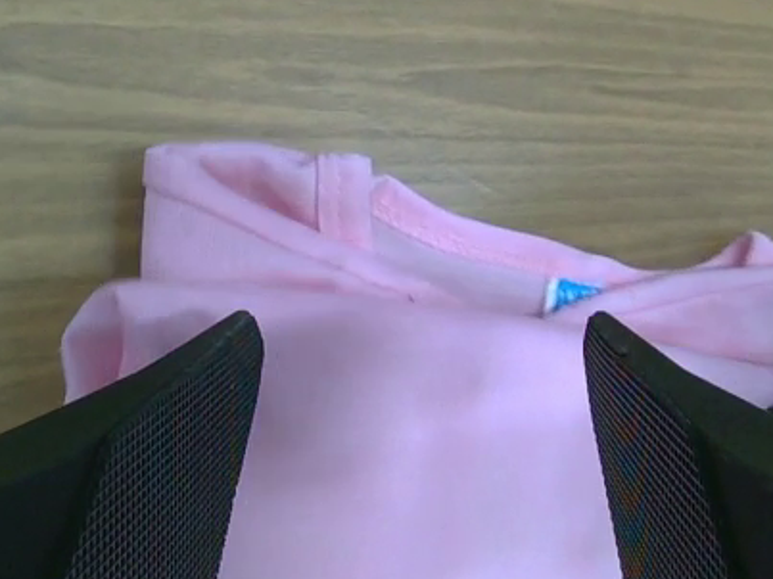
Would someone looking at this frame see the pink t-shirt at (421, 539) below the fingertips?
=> yes
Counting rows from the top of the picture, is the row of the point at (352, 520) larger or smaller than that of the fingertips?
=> larger
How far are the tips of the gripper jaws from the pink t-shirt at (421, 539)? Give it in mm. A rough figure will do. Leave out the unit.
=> 72
